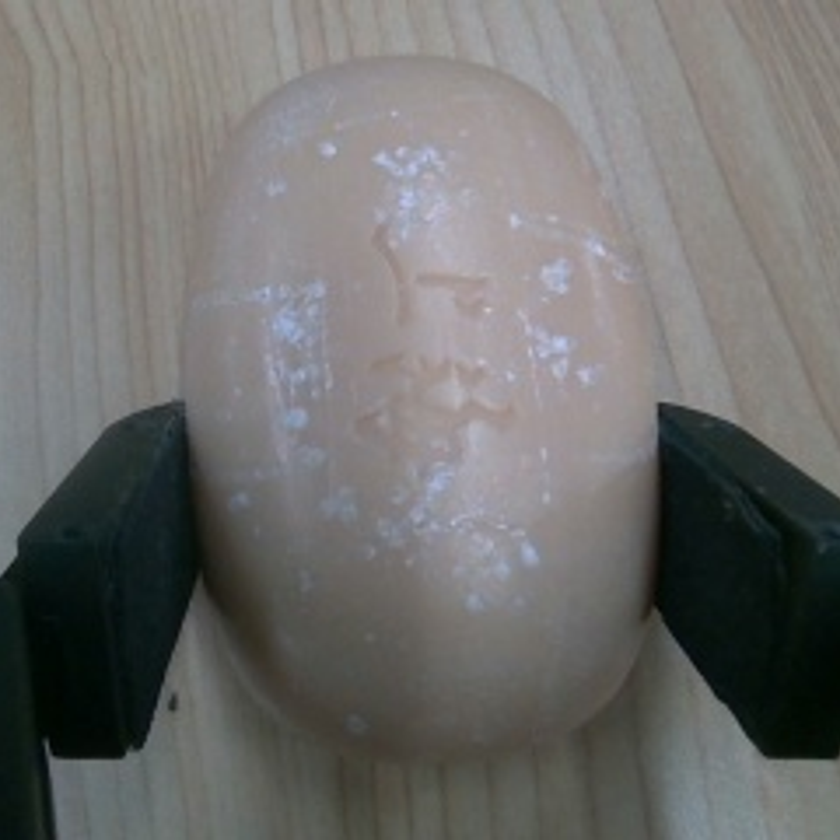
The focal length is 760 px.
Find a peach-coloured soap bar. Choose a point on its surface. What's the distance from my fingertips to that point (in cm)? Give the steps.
Where the fingertips would meet: at (415, 463), depth ≈ 11.2 cm
Peach-coloured soap bar: at (414, 351), depth ≈ 7.3 cm
Forward = object depth - fingertip depth = 7.3 - 11.2 = -3.9 cm
Right of the fingertips ≈ -0.3 cm
Down from the fingertips ≈ -1.3 cm
Total distance = √(forward² + right² + down²) = √((-3.9)² + (-0.3)² + (-1.3)²) = 4.1 cm
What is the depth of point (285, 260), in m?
0.08
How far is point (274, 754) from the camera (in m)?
0.10
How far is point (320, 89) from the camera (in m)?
0.09
